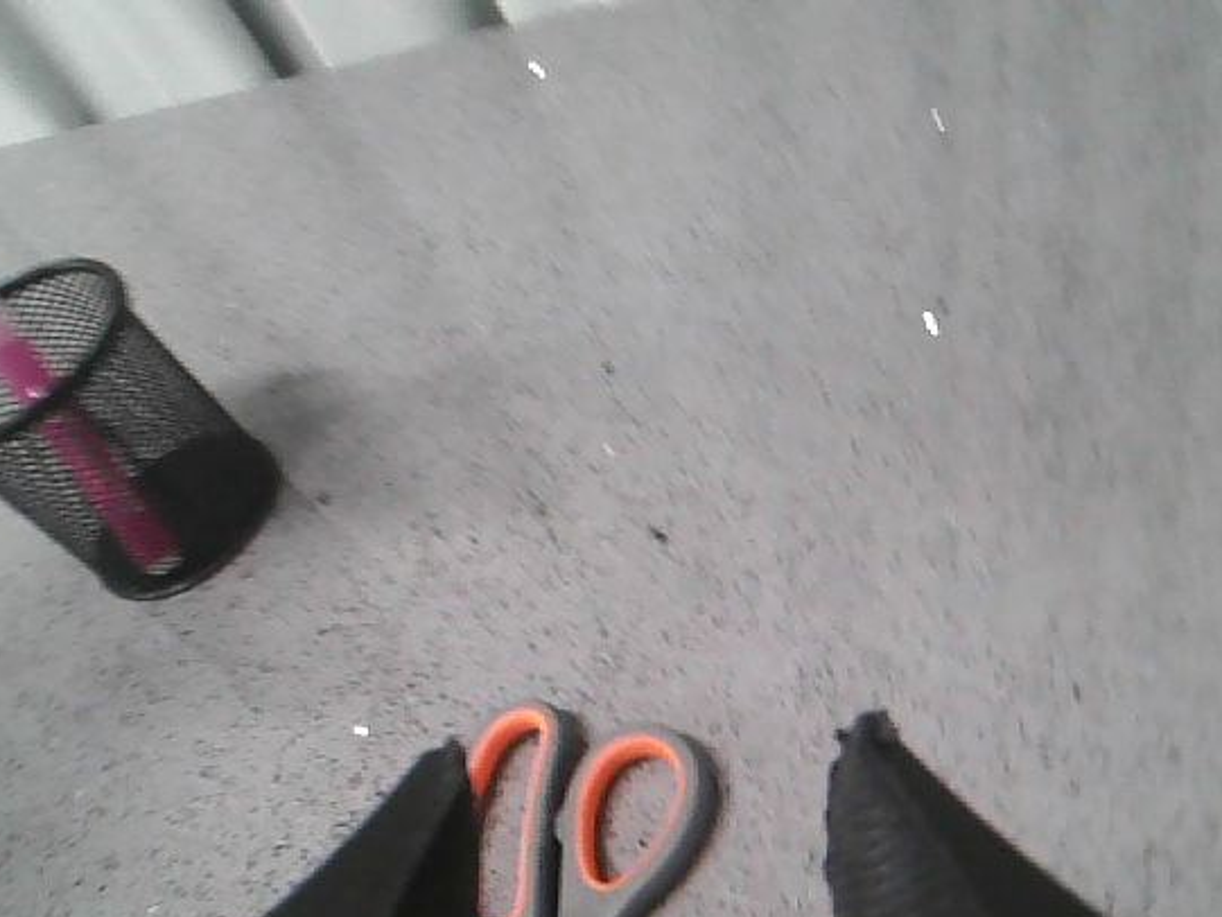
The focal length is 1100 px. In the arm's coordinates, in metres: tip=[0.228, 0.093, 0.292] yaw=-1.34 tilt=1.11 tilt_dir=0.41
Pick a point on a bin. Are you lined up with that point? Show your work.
Bin: pixel (98, 423)
Spot straight below the gripper: below the image
Offset right in the image ≈ -0.227 m
Offset up in the image ≈ 0.224 m
Image right, in the arm's axes = (cos(yaw), sin(yaw)) = (cos(-1.34), sin(-1.34)) = (0.229, -0.973)
Image up, in the arm's axes = (-sin(yaw), cos(yaw)) = (0.973, 0.229)
Move = offset right · image right + offset up · image up = -0.227 · (0.229, -0.973) + 0.224 · (0.973, 0.229) = (0.166, 0.272) m
New position = tip + move = (0.228, 0.093) + (0.166, 0.272) = (0.394, 0.365) m
Length of the move = √(0.166² + 0.272²) = 0.319 m
Lined up (within 0.02 m)? 0.319 ≥ 0.02, so no
